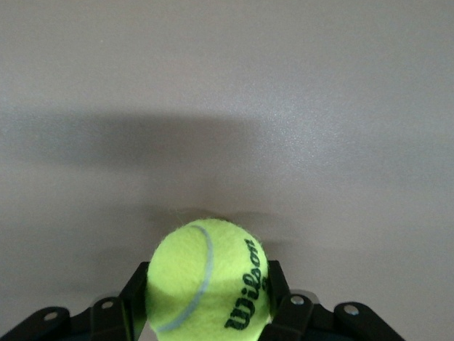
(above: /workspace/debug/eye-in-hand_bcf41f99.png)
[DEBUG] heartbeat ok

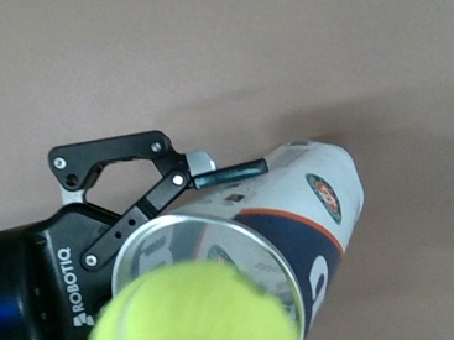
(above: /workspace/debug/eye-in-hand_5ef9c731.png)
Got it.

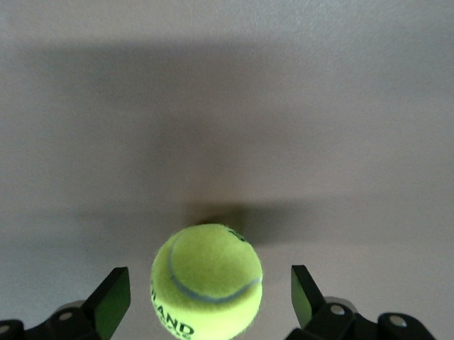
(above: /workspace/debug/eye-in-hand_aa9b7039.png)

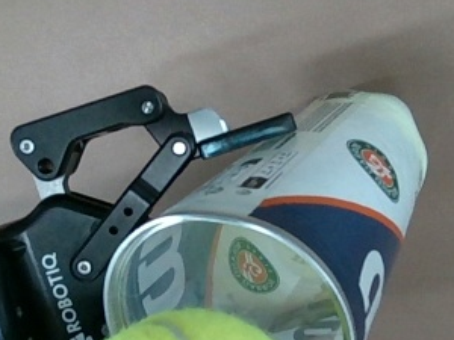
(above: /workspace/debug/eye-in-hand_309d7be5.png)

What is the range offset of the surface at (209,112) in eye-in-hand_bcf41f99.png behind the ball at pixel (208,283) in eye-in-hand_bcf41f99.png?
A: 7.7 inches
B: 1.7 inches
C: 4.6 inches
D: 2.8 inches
B
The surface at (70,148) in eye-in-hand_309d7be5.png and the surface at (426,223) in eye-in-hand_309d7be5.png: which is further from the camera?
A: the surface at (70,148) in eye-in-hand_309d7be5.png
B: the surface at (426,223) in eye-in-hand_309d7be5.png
B
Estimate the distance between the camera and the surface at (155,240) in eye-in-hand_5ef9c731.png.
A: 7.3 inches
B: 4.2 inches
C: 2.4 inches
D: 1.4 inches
A
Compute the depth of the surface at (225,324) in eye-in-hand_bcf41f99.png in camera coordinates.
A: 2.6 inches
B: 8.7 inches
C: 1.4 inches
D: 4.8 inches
D
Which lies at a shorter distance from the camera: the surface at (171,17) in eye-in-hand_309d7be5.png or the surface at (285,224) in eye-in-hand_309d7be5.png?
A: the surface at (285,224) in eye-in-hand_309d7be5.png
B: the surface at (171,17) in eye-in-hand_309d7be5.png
A
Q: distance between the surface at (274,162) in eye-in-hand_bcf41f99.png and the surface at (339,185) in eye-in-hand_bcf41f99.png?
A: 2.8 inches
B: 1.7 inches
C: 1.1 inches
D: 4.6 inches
B
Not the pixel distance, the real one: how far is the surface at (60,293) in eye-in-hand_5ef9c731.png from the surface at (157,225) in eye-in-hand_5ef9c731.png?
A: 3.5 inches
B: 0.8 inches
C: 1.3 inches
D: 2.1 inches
A
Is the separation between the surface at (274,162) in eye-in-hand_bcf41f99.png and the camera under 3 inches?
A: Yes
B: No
B
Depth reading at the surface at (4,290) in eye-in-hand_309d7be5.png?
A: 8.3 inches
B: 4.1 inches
A
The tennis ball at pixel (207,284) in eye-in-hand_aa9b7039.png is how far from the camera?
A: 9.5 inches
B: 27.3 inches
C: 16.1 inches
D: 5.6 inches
D
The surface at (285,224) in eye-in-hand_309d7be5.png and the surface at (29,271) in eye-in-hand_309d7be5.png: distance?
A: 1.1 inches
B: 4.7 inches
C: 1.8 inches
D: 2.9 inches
B
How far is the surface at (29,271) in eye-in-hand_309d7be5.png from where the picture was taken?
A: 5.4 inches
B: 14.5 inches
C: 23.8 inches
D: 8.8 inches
D
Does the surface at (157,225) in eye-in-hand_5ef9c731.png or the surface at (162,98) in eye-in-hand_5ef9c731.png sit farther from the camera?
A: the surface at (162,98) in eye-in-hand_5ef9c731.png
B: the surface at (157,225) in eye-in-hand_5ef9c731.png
A
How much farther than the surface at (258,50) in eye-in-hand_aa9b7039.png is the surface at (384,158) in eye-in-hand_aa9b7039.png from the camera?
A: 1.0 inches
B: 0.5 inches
A
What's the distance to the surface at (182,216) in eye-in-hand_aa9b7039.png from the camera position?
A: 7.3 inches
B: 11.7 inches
A
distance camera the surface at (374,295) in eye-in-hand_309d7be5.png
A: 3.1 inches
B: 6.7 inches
B
